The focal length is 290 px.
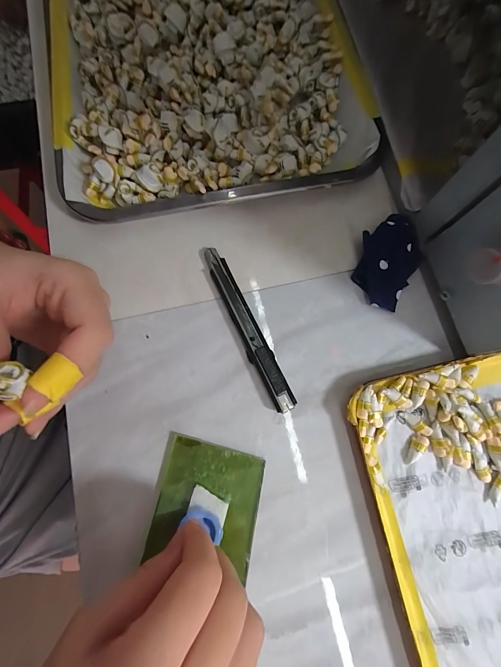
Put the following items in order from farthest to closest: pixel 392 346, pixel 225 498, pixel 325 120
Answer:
pixel 325 120, pixel 392 346, pixel 225 498

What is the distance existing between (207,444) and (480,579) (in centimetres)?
19.2

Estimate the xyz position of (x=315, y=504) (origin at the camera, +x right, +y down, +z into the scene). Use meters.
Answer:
(0.044, 0.115, 0.193)

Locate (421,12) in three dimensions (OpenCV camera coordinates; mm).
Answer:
(157, -295, 265)

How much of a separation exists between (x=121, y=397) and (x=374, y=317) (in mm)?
198

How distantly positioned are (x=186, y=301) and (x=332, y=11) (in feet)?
0.955

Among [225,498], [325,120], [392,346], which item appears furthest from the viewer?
[325,120]

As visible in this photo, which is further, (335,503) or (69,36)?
(69,36)

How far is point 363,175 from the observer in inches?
9.11

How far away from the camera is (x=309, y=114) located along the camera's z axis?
247 mm

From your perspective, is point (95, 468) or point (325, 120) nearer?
point (95, 468)

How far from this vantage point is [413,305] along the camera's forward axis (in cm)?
22.3

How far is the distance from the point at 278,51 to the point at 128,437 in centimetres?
35.0

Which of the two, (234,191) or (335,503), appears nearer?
(335,503)

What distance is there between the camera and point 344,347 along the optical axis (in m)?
0.218

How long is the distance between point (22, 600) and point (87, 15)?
5.217ft

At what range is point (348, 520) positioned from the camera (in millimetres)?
192

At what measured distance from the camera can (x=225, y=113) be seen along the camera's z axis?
23.4cm

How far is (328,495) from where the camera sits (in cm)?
19.5

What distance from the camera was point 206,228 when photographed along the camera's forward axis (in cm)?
23.6

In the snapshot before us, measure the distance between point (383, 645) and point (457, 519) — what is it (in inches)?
3.51

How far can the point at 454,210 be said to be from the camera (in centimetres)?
19.1

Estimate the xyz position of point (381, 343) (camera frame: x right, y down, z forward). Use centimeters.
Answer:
(9.9, 0.7, 21.8)
